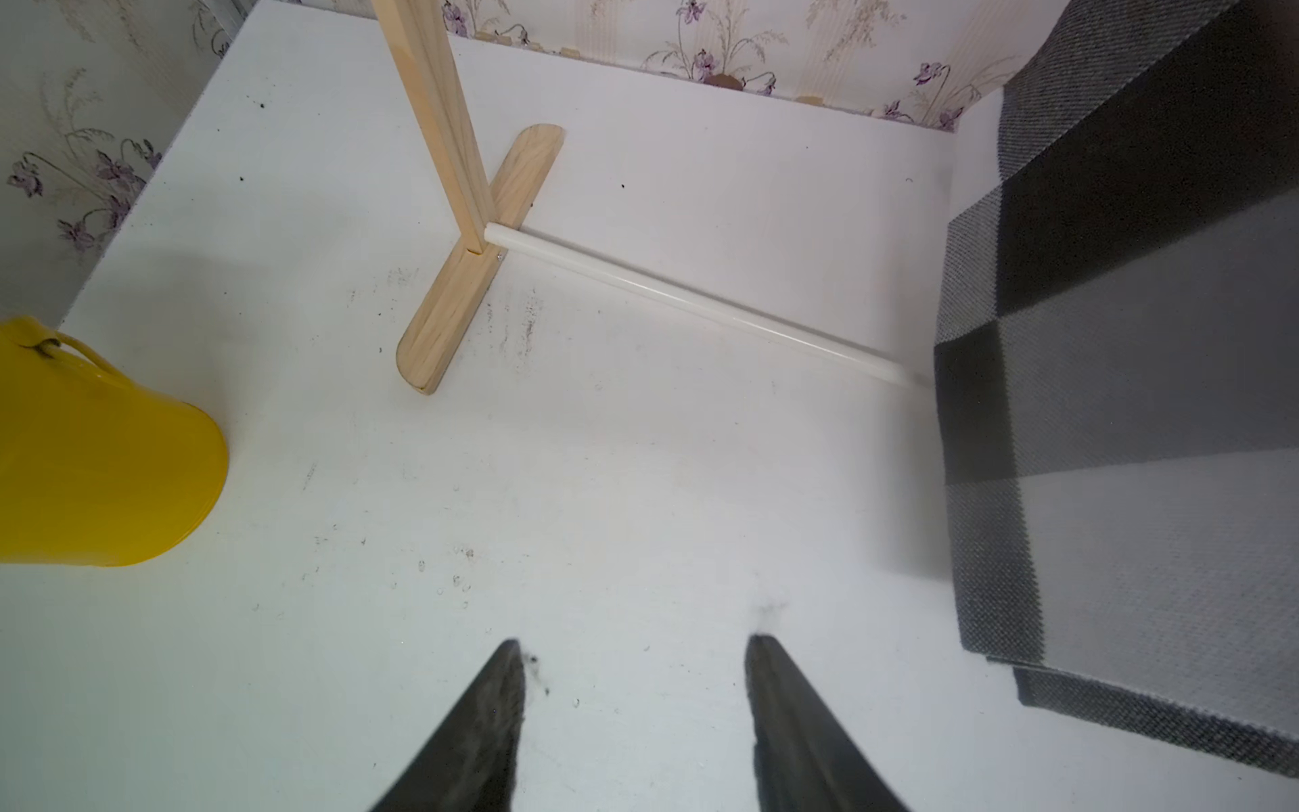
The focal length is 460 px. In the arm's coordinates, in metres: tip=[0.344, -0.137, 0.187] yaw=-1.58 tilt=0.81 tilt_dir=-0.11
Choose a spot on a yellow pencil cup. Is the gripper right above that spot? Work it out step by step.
Yellow pencil cup: pixel (115, 461)
Spot straight below the gripper: (607, 603)
Gap right in the picture ≈ -0.235 m
Gap up in the picture ≈ 0.062 m
Picture right, in the arm's axes = (cos(yaw), sin(yaw)) = (cos(-1.58), sin(-1.58)) = (-0.009, -1.000)
Picture up, in the arm's axes = (-sin(yaw), cos(yaw)) = (1.000, -0.009)
Move = gap right × picture right + gap up × picture up = -0.235 × (-0.009, -1.000) + 0.062 × (1.000, -0.009) = (0.064, 0.234) m
Goal = tip + move = (0.344, -0.137) + (0.064, 0.234) = (0.408, 0.097) m
Length of the move = √(0.064² + 0.234²) = 0.243 m
Lined up (within 0.02 m)? 0.243 ≥ 0.02, so no
